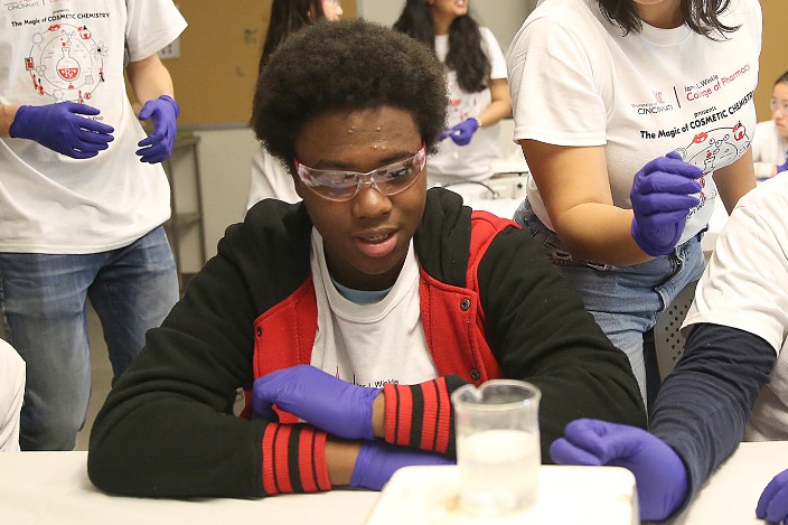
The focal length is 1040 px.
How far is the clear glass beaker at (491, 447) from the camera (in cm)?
83.3
